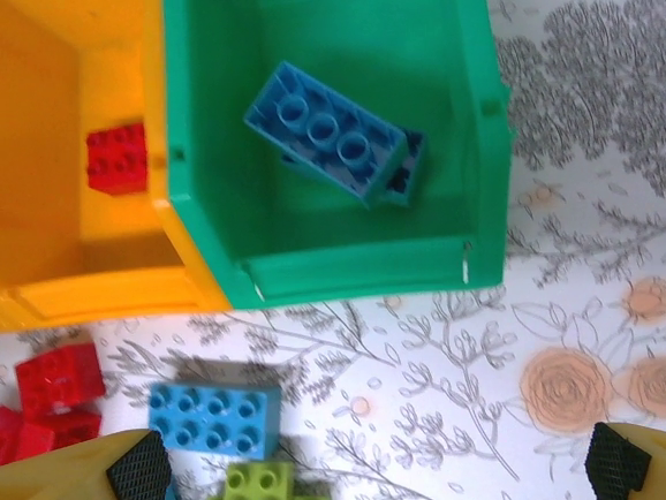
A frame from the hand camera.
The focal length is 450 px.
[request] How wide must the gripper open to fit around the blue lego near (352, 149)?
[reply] ~3.2 centimeters
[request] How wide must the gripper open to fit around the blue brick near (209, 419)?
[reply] ~3.1 centimeters
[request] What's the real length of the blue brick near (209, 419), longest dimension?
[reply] ~6.5 centimeters
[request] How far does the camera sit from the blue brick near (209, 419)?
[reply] ~21.8 centimeters
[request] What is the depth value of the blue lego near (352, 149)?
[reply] ~18.8 centimeters
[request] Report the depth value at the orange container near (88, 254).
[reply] ~25.7 centimeters
